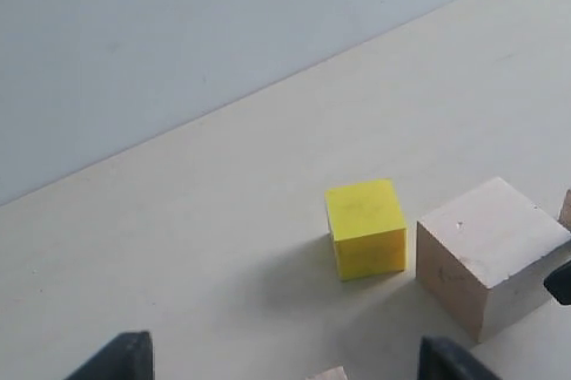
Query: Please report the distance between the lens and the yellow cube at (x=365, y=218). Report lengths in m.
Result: 0.484
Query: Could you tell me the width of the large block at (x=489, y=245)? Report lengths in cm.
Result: 10.8
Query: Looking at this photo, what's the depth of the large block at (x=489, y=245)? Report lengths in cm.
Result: 42.4
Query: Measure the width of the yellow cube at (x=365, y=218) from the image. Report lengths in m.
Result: 0.062
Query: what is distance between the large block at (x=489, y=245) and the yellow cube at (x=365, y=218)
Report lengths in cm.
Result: 10.3
